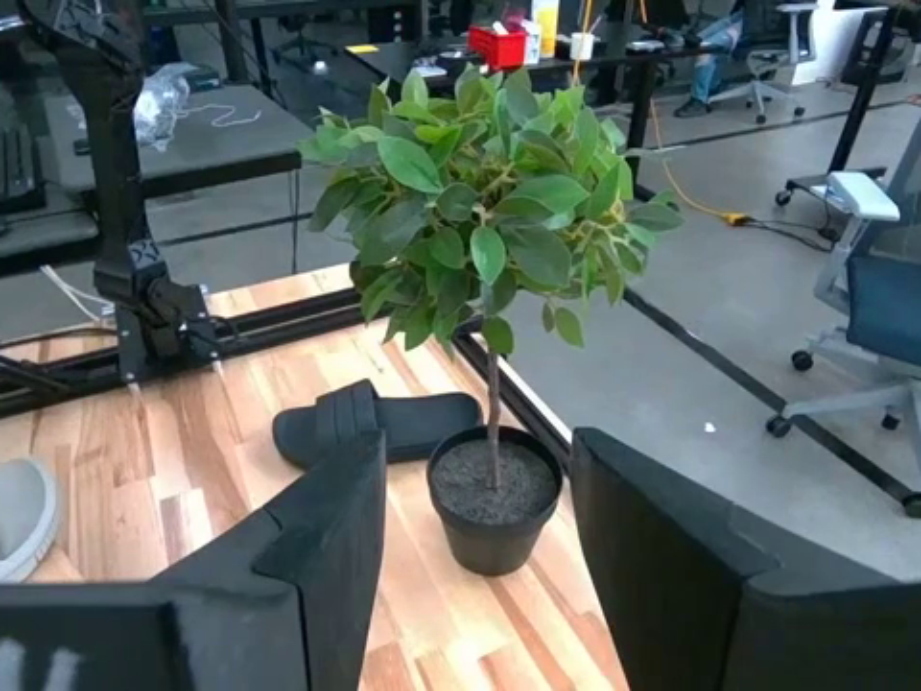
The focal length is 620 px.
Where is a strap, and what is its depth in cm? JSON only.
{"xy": [346, 419], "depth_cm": 70.1}
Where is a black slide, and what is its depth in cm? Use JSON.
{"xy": [419, 421], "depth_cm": 72.9}
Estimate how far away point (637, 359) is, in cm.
245.2
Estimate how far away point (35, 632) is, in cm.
3.5
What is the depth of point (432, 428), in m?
0.720
